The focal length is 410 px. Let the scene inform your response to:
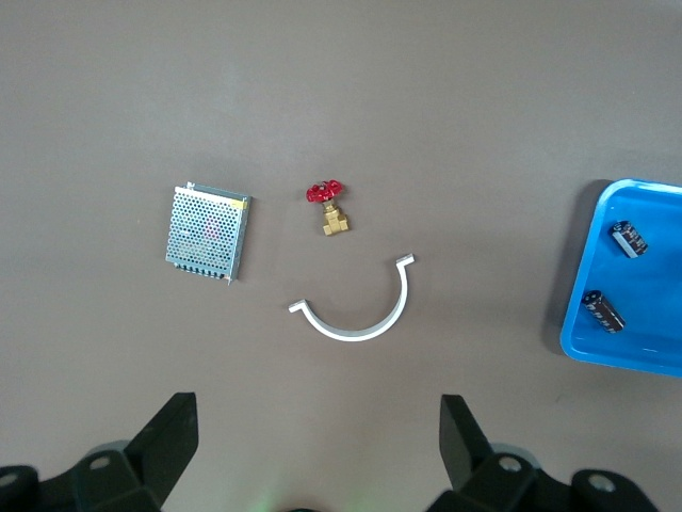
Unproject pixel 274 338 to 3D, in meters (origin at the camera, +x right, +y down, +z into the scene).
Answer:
(-0.110, 0.122, 0.648)

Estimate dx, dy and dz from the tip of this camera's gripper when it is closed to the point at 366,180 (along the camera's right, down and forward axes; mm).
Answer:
(41, -177, 430)

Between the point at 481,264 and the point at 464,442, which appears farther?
the point at 481,264

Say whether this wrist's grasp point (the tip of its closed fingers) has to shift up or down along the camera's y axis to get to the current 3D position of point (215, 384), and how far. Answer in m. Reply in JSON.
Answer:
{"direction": "down", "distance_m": 0.139}

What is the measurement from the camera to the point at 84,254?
63.9 cm

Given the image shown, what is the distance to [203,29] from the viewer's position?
567mm

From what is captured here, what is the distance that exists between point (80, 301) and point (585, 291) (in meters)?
0.778

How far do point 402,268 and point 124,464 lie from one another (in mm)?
510

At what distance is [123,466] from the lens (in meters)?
0.104

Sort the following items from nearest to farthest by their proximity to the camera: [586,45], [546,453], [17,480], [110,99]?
1. [17,480]
2. [586,45]
3. [110,99]
4. [546,453]

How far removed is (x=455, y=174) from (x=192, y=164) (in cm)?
38.2

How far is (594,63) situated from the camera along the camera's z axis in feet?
1.801

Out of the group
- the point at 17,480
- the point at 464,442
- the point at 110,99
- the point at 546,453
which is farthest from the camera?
the point at 546,453

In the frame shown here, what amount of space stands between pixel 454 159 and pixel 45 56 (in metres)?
0.601

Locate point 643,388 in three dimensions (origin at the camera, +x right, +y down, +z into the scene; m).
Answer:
(0.461, 0.198, 0.632)

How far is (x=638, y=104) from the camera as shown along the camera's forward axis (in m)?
0.555

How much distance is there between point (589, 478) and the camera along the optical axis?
98 mm

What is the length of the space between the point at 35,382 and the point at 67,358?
75 millimetres

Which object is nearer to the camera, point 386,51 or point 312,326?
point 386,51

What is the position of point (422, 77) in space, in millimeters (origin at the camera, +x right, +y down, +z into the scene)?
(107, -251, 564)

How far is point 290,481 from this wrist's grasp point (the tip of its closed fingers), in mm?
622

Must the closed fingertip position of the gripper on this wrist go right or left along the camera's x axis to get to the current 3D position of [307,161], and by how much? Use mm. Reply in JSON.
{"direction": "left", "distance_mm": 43}

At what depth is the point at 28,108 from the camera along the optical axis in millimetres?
601

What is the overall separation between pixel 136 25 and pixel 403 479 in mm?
802

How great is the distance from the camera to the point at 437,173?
1.926 feet

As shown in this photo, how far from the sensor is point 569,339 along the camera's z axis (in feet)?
1.932

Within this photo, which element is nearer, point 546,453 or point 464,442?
point 464,442
